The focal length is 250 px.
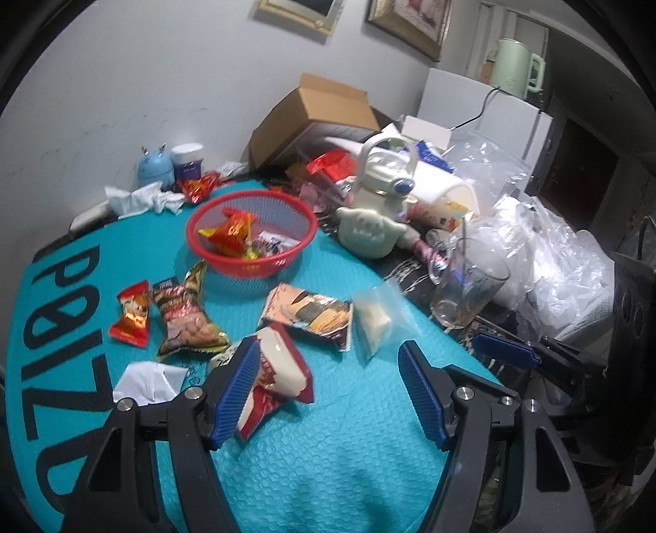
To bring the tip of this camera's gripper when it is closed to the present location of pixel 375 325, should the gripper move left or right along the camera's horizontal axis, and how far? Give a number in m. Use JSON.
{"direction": "right", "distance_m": 0.054}

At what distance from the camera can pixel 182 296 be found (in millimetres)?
220

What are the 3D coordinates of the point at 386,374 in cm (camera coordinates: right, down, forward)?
(6.5, 10.6, 25.8)

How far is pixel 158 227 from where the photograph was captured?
370 millimetres

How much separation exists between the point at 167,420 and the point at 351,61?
2.936ft

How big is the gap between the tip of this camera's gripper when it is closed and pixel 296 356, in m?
0.098

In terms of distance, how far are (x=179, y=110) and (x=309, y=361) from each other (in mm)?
563

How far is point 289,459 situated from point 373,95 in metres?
1.002

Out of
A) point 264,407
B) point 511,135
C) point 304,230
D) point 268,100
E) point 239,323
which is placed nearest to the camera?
point 264,407

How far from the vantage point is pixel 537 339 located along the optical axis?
343mm

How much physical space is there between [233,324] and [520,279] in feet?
1.475

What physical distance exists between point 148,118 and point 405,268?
606 mm

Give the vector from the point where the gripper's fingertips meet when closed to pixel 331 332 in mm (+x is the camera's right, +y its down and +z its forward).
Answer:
(5, 23, 132)

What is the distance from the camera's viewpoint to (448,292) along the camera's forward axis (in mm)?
309

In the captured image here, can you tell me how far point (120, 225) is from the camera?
1.163 ft

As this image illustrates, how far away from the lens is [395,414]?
0.736 feet

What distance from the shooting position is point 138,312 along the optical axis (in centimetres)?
22.9

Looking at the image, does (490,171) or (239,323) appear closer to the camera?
(239,323)

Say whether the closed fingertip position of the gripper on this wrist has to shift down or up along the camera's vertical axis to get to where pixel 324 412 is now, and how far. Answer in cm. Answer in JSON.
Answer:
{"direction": "down", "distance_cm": 9.4}

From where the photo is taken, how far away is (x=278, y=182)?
0.576 m

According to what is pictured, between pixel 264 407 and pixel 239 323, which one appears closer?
pixel 264 407

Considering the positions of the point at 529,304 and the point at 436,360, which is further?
the point at 529,304

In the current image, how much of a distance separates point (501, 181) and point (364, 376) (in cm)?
51.0

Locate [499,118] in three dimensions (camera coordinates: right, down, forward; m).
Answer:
(0.613, -0.565, 0.602)

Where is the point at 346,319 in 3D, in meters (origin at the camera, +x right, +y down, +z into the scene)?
(0.021, 0.046, 0.279)

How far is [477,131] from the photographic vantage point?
68.9cm

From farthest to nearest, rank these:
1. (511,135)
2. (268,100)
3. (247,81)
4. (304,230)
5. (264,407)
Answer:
(511,135)
(268,100)
(247,81)
(304,230)
(264,407)
